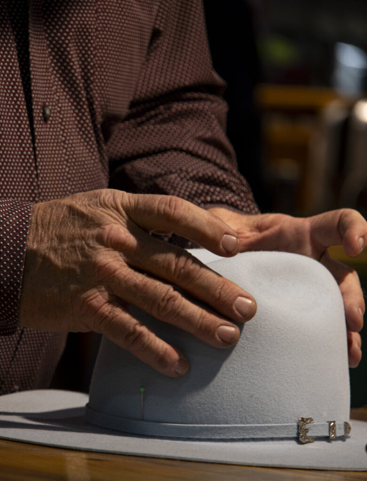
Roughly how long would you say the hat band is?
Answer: 195 mm
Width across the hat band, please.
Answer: 10 mm
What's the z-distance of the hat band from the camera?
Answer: 714 mm
